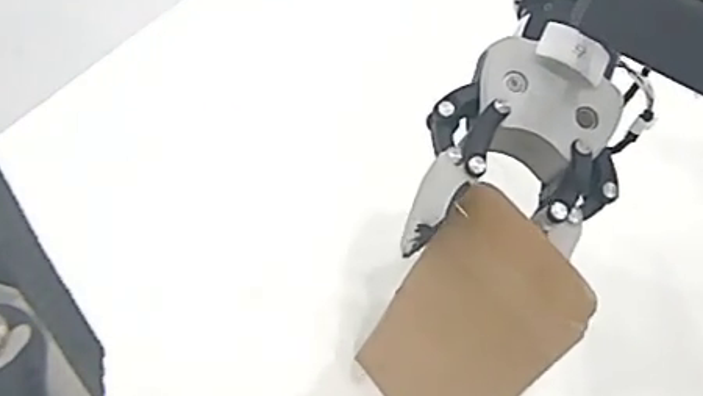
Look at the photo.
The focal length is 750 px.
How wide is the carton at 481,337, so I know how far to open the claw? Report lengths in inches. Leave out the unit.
3.2
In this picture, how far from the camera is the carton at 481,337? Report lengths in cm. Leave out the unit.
36.6
